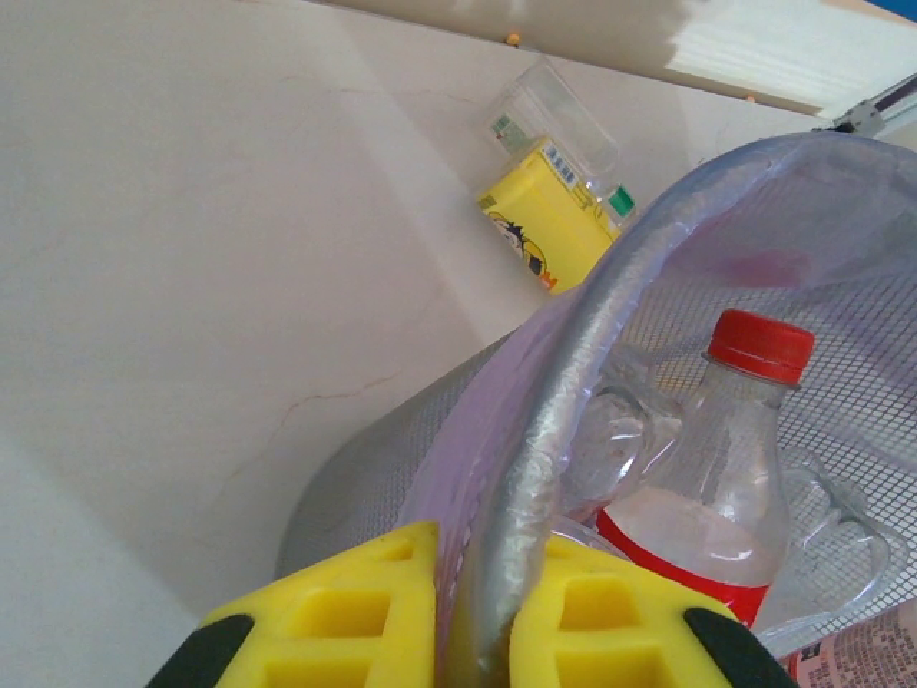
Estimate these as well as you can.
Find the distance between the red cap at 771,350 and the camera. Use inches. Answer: 7.3 inches
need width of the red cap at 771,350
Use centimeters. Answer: 1.9 centimeters
